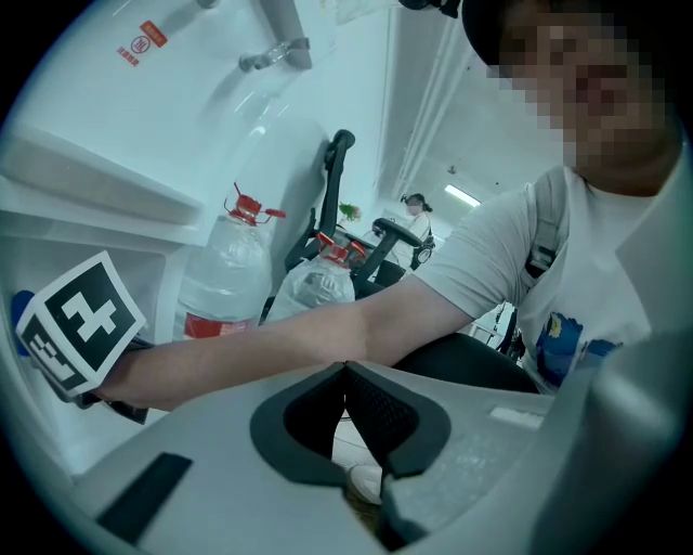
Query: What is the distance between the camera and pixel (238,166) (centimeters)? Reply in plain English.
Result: Measured from the camera, pixel (238,166) is 18.4 centimeters away.
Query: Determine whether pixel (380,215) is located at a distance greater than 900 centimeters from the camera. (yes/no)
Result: No
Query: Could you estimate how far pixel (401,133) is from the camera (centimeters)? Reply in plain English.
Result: Pixel (401,133) lies at roughly 209.8 centimeters from the camera.
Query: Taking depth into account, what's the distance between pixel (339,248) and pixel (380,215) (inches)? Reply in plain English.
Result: The direct distance between pixel (339,248) and pixel (380,215) works out to 161.4 inches.
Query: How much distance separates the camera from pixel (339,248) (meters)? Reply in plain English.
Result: Seen from the camera, pixel (339,248) lies at a depth of 0.538 meters.
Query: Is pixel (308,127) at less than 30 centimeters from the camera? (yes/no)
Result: No
